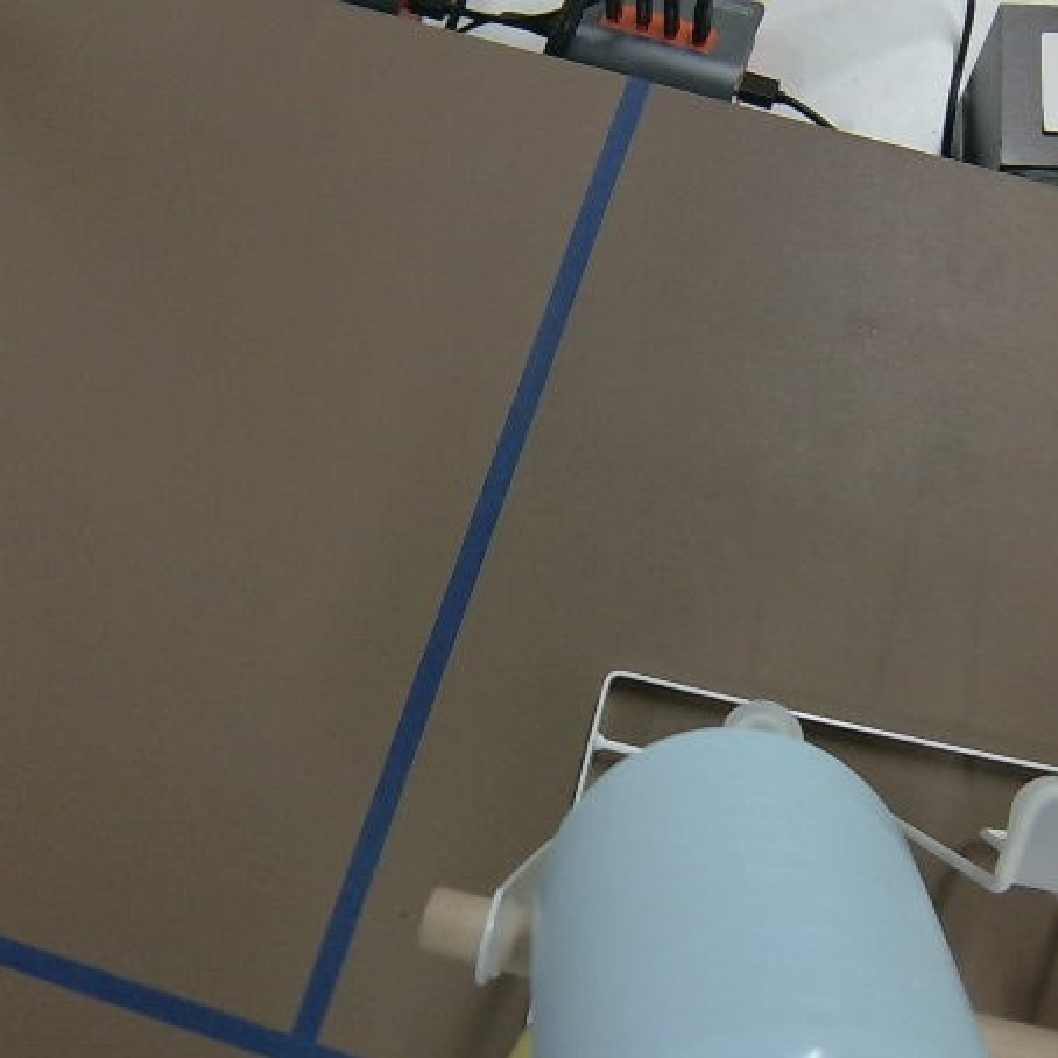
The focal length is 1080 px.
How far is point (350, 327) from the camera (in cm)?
43.2
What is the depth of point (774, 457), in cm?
41.9
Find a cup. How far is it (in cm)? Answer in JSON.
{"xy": [742, 930], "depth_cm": 13.1}
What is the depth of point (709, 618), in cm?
40.9
